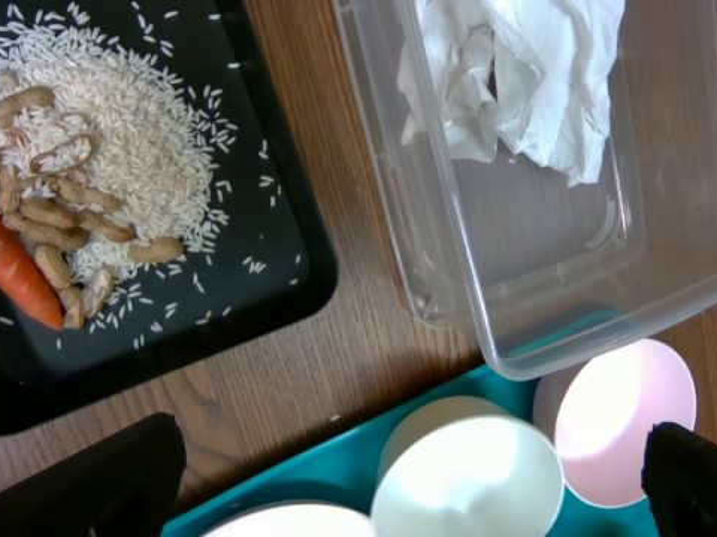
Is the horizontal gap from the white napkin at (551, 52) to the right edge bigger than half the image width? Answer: no
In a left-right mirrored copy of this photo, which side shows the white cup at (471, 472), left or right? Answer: left
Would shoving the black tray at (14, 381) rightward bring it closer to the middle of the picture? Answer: yes
